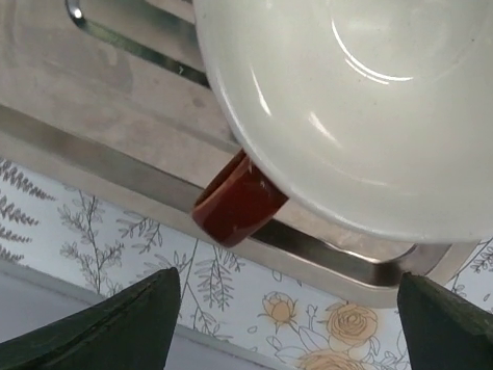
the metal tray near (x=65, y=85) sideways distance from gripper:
left by 9.6 centimeters
